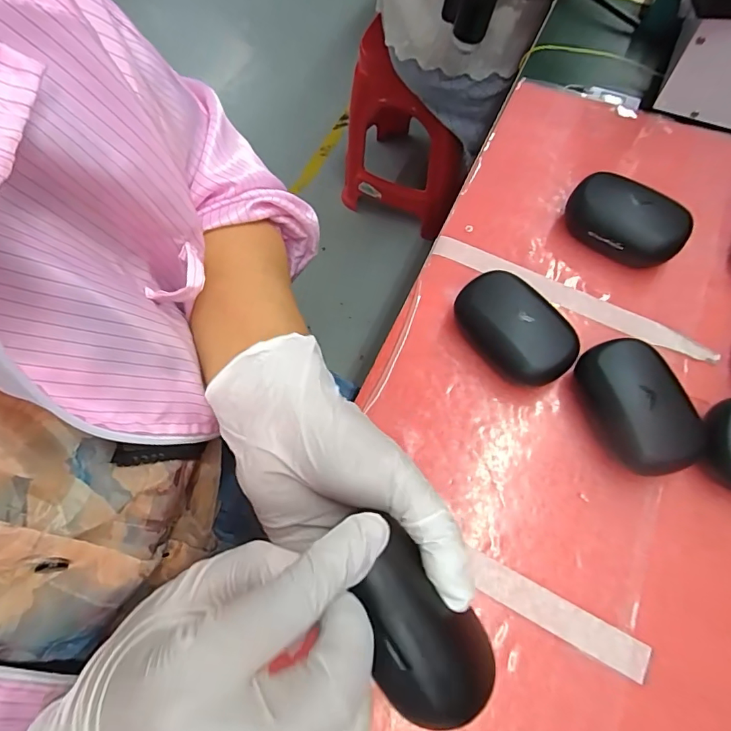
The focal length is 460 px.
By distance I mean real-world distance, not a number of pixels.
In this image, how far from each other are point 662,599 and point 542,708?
0.300 ft

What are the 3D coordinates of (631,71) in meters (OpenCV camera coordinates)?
(0.267, -0.295, 0.459)

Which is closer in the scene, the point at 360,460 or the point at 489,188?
the point at 360,460

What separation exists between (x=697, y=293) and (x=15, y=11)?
0.413 metres

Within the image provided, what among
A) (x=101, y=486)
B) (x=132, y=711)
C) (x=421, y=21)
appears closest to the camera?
(x=132, y=711)

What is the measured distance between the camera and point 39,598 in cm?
17.9

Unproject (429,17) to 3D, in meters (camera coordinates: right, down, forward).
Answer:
(0.116, -0.627, 0.822)

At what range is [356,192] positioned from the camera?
131.5 cm

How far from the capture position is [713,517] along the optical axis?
279 millimetres

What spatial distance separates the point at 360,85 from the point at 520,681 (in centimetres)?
115.8

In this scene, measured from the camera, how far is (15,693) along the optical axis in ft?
0.581

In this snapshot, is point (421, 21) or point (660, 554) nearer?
point (660, 554)

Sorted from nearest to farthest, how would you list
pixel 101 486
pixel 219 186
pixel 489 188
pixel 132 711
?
pixel 132 711 < pixel 101 486 < pixel 219 186 < pixel 489 188

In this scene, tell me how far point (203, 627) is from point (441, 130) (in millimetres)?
1108

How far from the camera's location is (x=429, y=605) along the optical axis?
0.590 feet

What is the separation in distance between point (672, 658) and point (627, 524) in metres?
0.070

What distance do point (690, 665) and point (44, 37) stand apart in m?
0.400

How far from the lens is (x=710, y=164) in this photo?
392 millimetres

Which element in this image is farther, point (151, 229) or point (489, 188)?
point (489, 188)

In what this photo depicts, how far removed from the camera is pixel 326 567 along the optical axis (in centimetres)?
15.7

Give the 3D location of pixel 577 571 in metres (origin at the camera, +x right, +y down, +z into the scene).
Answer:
(0.124, 0.121, 0.268)

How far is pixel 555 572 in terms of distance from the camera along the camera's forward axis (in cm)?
26.8

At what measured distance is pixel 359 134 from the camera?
1161 millimetres
